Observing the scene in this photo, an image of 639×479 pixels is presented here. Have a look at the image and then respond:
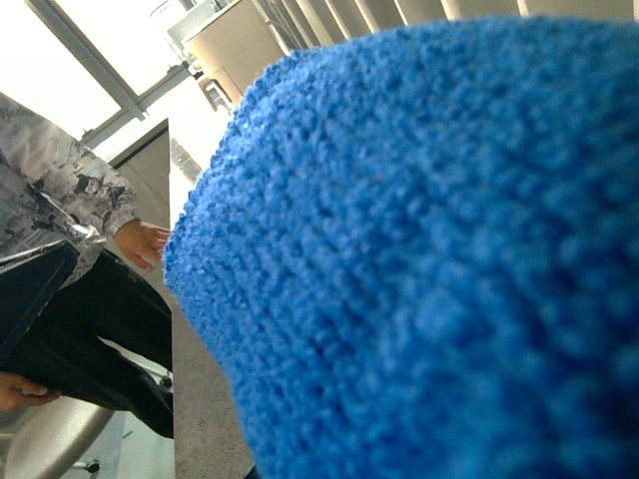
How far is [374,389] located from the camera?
0.06 m

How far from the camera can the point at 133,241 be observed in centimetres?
84.0

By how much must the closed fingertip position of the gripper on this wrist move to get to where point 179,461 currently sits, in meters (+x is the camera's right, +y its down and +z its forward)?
(-0.166, 0.222, 0.343)

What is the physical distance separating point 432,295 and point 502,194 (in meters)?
0.02

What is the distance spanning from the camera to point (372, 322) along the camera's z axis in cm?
6.5

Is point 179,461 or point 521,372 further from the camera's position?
point 179,461

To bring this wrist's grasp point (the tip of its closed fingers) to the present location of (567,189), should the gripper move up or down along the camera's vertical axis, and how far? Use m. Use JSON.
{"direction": "up", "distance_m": 0.031}

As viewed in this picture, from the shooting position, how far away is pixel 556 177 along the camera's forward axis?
0.212 feet

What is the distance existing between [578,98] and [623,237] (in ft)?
0.10

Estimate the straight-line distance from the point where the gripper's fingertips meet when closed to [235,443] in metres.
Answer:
0.39

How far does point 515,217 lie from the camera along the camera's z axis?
0.212 feet

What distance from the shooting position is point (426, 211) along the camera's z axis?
6.8 cm

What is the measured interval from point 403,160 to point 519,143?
2.1 centimetres

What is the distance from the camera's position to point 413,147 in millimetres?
74

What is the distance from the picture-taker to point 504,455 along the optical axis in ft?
0.17

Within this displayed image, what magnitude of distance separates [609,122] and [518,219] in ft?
0.07

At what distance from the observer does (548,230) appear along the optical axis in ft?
0.20

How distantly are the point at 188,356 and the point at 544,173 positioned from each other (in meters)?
0.59

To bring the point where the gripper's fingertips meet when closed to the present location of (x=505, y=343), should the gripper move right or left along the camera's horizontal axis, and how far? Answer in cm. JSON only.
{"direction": "right", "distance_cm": 2.0}

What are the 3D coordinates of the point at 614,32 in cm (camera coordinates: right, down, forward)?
(5.7, -4.1, 7.6)

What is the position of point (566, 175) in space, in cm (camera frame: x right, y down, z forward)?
(4.0, -1.1, 6.4)

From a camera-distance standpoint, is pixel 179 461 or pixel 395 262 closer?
pixel 395 262

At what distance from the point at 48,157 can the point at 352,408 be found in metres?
0.93

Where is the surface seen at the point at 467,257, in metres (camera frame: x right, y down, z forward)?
(0.024, 0.002, 0.065)
